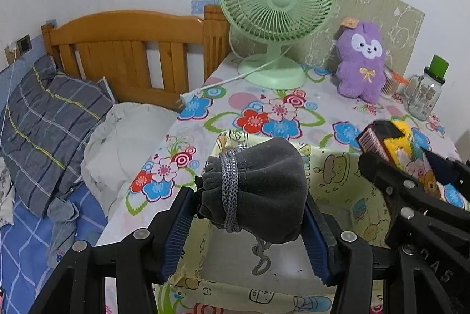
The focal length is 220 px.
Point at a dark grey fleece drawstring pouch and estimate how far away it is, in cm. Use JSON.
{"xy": [255, 189], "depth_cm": 10.0}
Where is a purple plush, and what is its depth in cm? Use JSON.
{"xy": [360, 74], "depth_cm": 46.5}
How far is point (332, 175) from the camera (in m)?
0.23
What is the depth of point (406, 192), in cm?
8.7
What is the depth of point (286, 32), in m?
0.38
